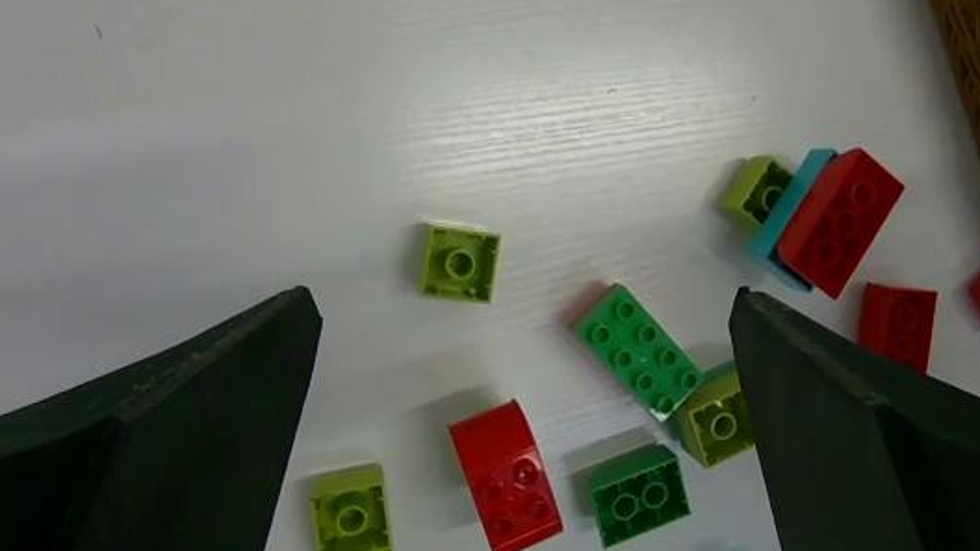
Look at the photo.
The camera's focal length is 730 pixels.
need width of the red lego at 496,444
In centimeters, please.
The red lego at 496,444: about 3.0 centimeters.

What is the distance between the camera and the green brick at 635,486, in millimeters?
356 millimeters or so.

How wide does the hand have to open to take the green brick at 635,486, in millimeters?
I'd put it at 46 millimeters.

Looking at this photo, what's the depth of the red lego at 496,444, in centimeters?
29.9 centimeters.

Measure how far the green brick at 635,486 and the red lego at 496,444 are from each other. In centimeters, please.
Estimated: 9.4 centimeters.

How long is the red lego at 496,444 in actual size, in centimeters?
Roughly 5.8 centimeters.

